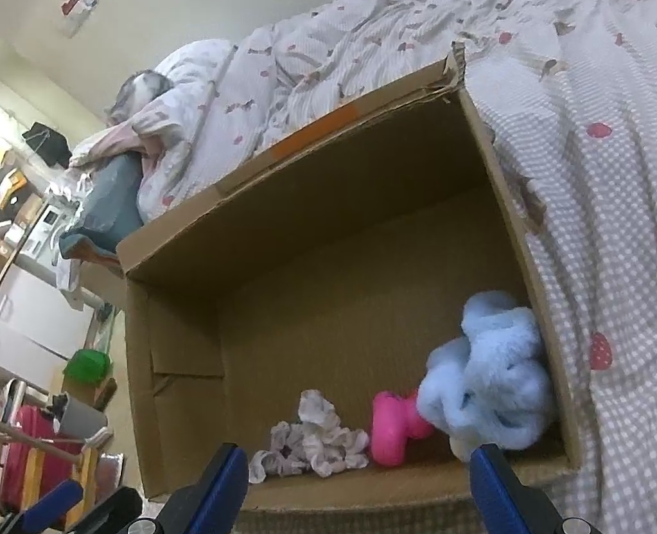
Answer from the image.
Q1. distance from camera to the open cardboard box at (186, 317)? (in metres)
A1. 0.343 metres or so.

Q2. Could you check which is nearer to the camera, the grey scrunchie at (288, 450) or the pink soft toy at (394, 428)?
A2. Closer: the pink soft toy

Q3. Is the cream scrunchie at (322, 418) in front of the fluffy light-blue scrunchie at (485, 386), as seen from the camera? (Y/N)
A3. N

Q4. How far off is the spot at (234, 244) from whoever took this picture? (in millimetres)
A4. 296 millimetres, roughly.

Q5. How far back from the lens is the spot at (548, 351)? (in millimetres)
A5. Estimated at 131 millimetres.

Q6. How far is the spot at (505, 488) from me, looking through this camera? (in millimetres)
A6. 79 millimetres.

